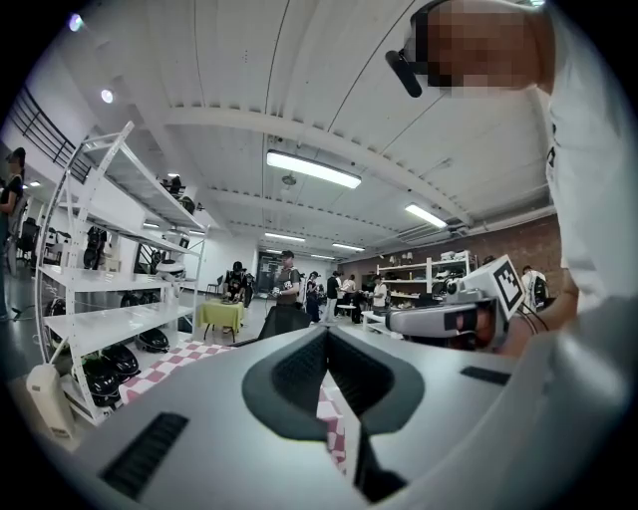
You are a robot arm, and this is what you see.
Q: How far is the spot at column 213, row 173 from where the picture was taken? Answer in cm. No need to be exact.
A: 222 cm
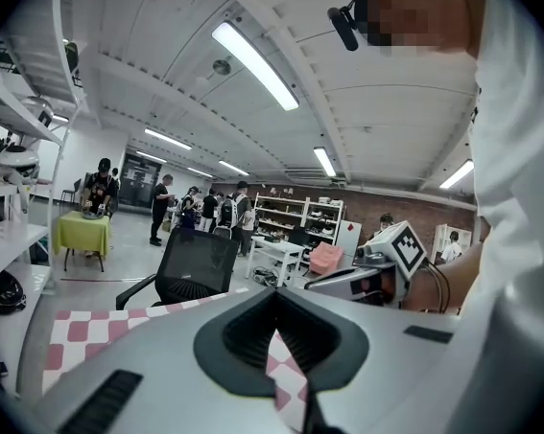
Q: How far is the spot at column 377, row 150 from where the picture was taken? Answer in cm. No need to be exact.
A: 235 cm
